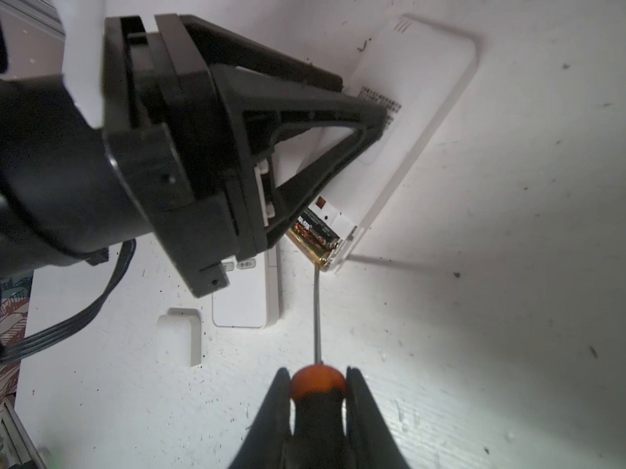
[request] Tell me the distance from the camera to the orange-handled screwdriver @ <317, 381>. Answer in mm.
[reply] 82
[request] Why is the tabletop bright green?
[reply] The tabletop isn't green; it is white with small dark specks.
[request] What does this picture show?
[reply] A black robotic gripper is positioned over a white device with an open battery compartment on a white surface, while a thin metal rod with an orange and black handle touches the battery end.
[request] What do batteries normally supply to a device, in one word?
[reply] Power
